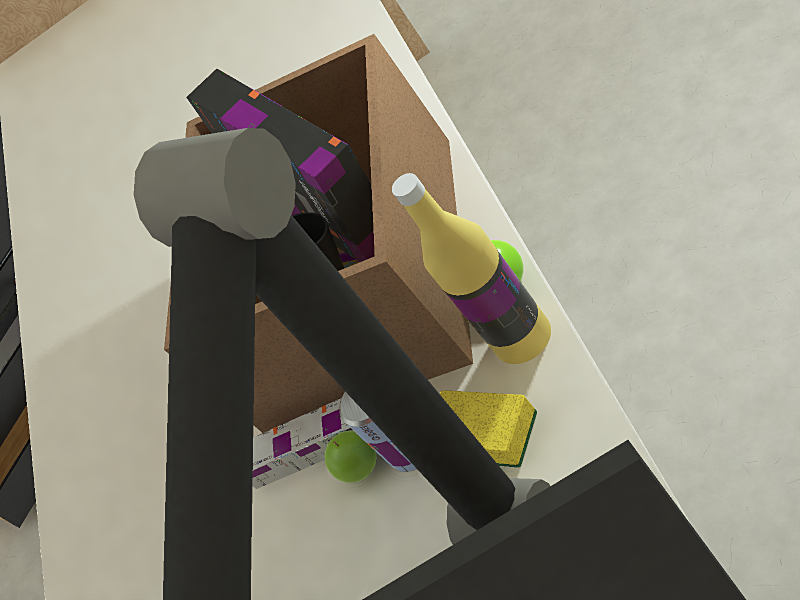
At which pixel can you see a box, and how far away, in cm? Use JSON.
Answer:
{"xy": [309, 152], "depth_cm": 137.9}

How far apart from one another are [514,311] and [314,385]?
0.28m

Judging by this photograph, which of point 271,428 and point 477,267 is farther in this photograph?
point 271,428

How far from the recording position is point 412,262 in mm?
1377

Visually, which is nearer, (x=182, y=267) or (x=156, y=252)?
(x=182, y=267)

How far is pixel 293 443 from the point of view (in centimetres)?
146.8

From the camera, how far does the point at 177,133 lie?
6.796ft

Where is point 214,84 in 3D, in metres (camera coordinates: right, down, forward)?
(-0.236, -0.275, 1.513)

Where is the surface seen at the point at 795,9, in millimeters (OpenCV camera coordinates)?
(790, -580, 2370)

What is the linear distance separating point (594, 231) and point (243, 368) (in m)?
1.57

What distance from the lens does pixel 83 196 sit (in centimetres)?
210.6

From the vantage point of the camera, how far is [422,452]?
1.05 m

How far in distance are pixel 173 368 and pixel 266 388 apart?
0.66 m

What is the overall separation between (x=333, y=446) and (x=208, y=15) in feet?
3.74

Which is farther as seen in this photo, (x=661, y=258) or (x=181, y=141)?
(x=661, y=258)

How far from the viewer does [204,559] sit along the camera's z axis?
78.8cm

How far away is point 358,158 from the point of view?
1.71 m

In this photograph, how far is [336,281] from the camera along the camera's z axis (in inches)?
36.43
